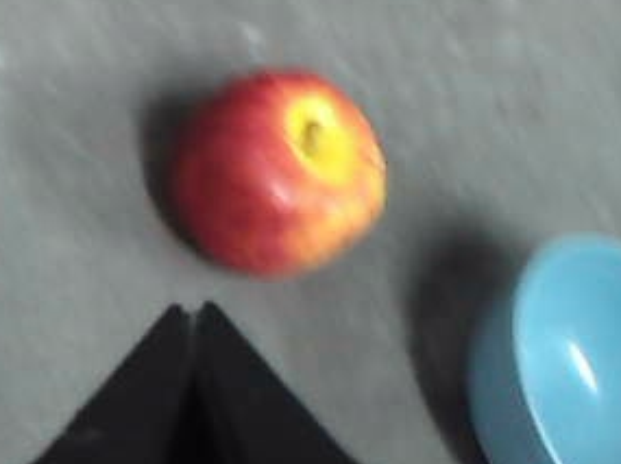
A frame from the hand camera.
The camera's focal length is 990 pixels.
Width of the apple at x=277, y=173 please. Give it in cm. 7.8
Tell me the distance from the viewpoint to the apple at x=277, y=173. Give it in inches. 13.3
